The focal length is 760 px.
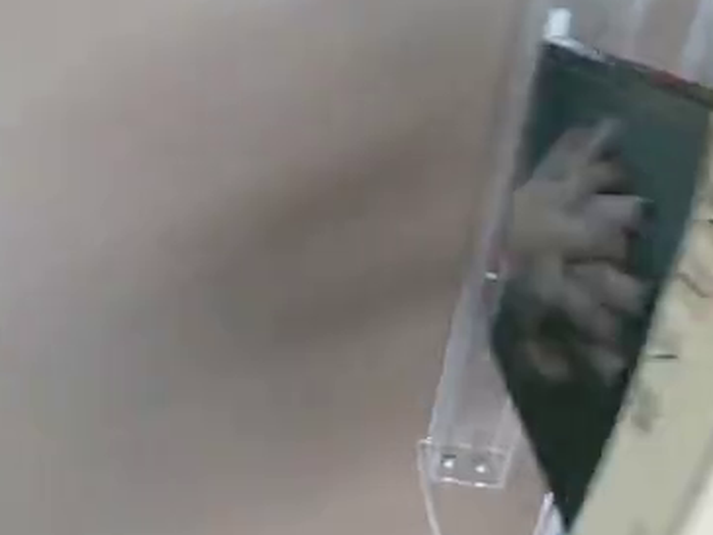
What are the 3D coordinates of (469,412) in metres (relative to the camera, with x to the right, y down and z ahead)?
(0.067, 0.086, 0.444)

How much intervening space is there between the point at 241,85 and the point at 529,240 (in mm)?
159

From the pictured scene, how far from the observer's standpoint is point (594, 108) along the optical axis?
0.985ft

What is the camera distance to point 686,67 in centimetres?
36.4

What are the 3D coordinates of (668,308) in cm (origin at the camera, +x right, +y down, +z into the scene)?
(9.7, 1.3, 23.2)

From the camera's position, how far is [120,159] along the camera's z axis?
15.64 inches

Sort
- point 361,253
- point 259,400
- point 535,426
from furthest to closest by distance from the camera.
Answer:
point 259,400, point 361,253, point 535,426

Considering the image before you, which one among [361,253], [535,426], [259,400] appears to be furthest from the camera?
[259,400]

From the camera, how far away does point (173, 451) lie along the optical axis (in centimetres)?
46.6

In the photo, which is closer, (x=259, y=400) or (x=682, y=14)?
(x=682, y=14)

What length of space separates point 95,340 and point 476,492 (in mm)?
249

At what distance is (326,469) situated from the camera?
18.33 inches

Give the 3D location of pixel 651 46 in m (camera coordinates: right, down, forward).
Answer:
(0.139, -0.104, 0.361)

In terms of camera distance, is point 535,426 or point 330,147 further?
point 330,147

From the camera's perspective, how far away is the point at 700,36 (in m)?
0.358

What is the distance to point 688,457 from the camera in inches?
8.33

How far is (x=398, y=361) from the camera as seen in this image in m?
0.433

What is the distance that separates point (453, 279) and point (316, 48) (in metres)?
0.139

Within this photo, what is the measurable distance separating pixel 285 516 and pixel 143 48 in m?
0.293

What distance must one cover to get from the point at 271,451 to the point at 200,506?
0.216 ft

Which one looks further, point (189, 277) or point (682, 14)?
point (189, 277)

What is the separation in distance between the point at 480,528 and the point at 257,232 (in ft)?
0.782

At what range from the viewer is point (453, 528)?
0.478m
